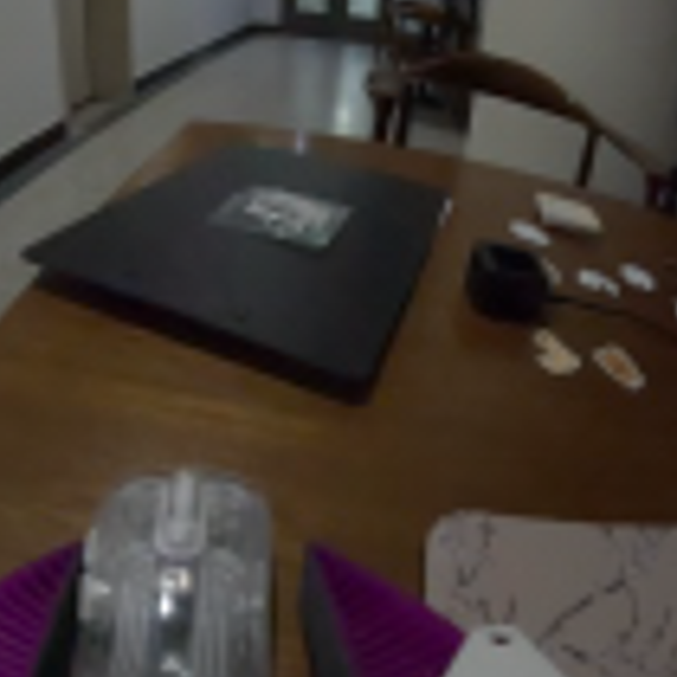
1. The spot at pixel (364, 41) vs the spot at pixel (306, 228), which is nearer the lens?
Between the spot at pixel (306, 228) and the spot at pixel (364, 41), the nearer to the camera turns out to be the spot at pixel (306, 228).
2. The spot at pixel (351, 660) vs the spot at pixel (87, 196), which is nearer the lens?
Between the spot at pixel (87, 196) and the spot at pixel (351, 660), the nearer to the camera turns out to be the spot at pixel (351, 660).
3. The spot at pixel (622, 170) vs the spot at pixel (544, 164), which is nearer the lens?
Between the spot at pixel (544, 164) and the spot at pixel (622, 170), the nearer to the camera turns out to be the spot at pixel (622, 170).
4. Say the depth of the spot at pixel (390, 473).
Judging by eye, the spot at pixel (390, 473) is 0.25 meters from the camera.
